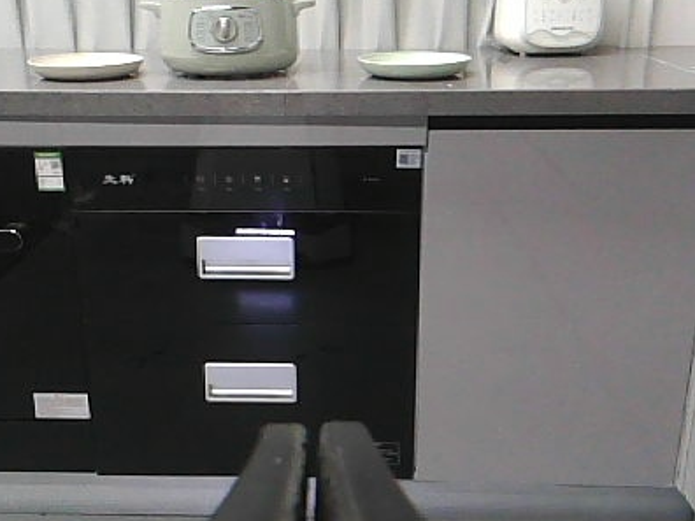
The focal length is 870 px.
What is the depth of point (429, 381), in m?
1.533
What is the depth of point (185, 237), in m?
1.458
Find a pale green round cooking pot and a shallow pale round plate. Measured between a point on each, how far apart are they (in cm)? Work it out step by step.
Pale green round cooking pot: pixel (213, 34), depth ≈ 142.3 cm
Shallow pale round plate: pixel (450, 65), depth ≈ 143.1 cm
Gap in the image plane ≈ 39.0 cm
Depth gap = 143.1 - 142.3 = 0.8 cm
Distance = √(gap in the image plane² + depth gap²) = √(39.0² + 0.8²) = 39.0 cm
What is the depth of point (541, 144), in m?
1.370
